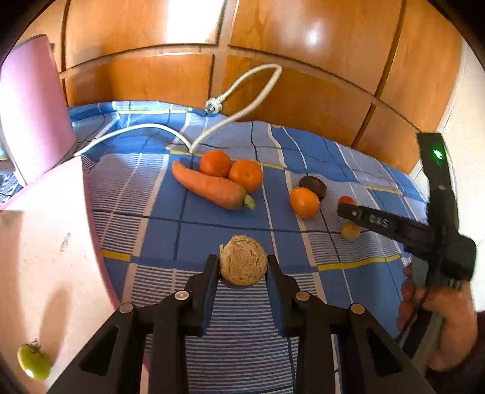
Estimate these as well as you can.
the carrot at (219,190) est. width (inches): 1.0
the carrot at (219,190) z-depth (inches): 7.4
